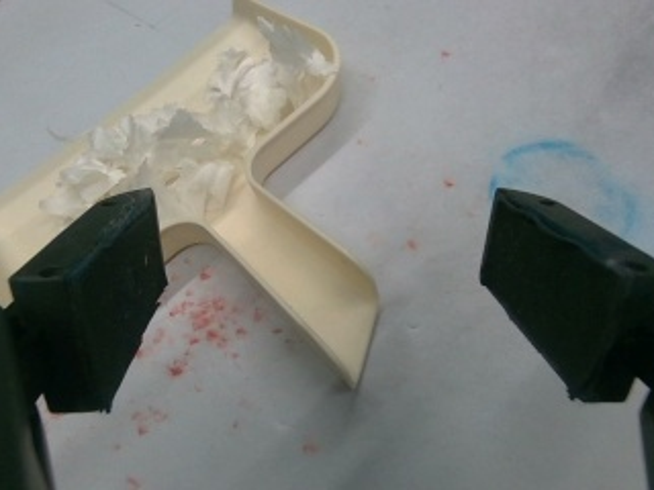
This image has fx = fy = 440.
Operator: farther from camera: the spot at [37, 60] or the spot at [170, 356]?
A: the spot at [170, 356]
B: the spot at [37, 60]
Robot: B: the spot at [37, 60]
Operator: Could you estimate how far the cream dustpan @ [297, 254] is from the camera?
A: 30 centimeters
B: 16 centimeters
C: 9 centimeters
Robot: B: 16 centimeters
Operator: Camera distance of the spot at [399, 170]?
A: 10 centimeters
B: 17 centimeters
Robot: B: 17 centimeters
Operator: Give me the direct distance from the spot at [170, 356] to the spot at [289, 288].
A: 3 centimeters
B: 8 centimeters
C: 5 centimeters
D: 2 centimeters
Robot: C: 5 centimeters
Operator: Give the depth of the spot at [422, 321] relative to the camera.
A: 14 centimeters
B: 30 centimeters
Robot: A: 14 centimeters
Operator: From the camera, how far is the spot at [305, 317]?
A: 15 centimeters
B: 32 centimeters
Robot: A: 15 centimeters
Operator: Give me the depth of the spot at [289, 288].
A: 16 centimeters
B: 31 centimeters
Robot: A: 16 centimeters
